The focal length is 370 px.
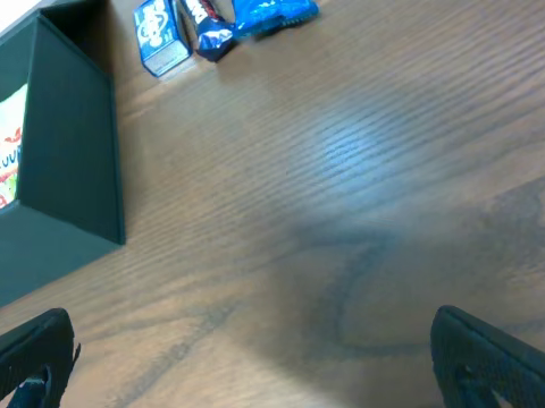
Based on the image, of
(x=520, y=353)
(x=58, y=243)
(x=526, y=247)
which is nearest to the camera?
(x=520, y=353)

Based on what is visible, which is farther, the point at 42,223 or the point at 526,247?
the point at 42,223

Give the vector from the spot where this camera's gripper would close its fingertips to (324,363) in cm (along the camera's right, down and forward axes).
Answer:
(3.0, 3.8, 7.4)

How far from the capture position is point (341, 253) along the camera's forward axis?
0.612 feet

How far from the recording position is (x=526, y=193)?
0.547 feet

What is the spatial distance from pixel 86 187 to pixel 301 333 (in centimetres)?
16.6

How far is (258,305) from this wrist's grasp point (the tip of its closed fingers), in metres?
0.098

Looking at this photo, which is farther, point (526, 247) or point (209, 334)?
point (209, 334)

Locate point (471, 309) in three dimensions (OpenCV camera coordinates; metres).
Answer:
(0.082, 0.044, 0.156)

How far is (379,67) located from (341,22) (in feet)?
0.171

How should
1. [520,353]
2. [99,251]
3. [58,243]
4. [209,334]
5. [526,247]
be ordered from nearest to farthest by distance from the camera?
[520,353], [526,247], [209,334], [58,243], [99,251]

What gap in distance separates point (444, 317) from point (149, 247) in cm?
18.8

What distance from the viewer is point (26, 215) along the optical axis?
0.189 meters

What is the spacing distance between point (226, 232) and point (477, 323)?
15.1 centimetres

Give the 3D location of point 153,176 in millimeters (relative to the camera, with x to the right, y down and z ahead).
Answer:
(-86, -20, 261)

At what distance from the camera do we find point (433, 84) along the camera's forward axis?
20.5 centimetres

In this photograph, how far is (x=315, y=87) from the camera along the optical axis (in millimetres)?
236

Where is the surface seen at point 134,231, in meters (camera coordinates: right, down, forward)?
(-0.094, 0.019, 0.246)

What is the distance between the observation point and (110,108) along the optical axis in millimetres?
311

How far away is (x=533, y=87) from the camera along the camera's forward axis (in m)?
0.184

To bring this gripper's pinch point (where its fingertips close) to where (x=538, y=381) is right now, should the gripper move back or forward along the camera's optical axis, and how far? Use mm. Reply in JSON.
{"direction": "back", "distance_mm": 30}

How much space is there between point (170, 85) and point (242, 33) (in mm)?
75

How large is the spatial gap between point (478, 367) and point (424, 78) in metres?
0.172

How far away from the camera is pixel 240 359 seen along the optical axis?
18.3 cm

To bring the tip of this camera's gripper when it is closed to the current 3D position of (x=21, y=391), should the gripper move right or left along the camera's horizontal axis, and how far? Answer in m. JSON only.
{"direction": "left", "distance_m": 0.050}

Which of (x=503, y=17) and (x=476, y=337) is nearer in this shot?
(x=476, y=337)

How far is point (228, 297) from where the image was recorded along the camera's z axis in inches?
7.86
